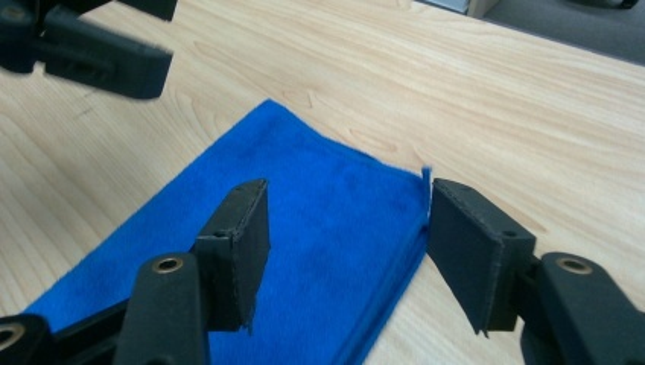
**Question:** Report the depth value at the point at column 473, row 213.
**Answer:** Approximately 80 millimeters.

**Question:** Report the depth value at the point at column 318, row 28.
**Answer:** Approximately 321 millimeters.

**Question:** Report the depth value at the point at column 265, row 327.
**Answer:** Approximately 159 millimeters.

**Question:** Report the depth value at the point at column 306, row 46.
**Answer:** Approximately 303 millimeters.

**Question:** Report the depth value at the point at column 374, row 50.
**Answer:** Approximately 292 millimeters.

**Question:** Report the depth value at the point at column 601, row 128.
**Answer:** Approximately 221 millimeters.

